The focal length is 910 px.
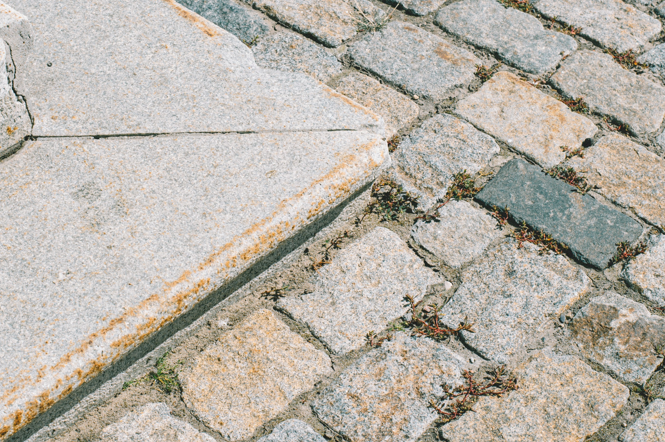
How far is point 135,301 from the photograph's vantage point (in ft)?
7.82

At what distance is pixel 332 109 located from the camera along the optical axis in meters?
2.96

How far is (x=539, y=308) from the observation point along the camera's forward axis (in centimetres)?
273

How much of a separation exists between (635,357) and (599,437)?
29 cm

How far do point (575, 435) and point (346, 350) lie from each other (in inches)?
25.3

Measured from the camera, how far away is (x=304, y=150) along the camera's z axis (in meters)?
2.81

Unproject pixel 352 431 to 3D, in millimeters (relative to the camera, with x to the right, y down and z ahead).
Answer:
(50, 548, 2421)

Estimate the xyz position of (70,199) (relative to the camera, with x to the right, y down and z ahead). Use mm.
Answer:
(-750, -60, 2583)

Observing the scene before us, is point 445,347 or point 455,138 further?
point 455,138

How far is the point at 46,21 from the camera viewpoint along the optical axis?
10.1ft

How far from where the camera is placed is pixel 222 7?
3.57m

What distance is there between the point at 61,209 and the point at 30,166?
0.67 ft

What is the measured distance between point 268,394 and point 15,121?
43.3 inches

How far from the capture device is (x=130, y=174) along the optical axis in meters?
2.67

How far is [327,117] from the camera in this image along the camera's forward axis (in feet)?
9.60

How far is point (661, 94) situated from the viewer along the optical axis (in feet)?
11.2

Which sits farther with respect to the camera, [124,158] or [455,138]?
[455,138]

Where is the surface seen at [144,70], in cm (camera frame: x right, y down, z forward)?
(-62, -50, 295)

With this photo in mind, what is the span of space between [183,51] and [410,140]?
84 centimetres

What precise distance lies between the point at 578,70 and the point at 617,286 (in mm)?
1024
